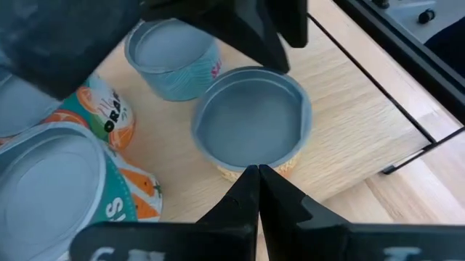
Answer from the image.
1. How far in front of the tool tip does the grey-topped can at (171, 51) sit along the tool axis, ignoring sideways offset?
around 6.9 centimetres
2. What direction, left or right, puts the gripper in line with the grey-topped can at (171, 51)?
left
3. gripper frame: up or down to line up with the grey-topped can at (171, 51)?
up
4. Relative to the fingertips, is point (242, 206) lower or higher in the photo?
lower
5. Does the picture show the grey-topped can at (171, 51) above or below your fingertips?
above
